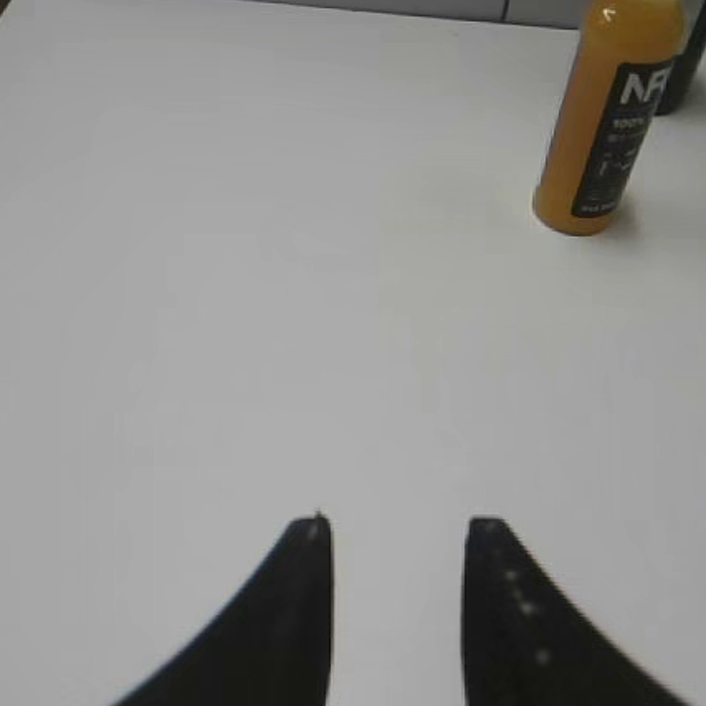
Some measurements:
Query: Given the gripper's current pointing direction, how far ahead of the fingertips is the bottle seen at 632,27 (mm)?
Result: 316 mm
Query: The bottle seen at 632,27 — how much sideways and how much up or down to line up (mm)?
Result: right: 112 mm; up: 86 mm
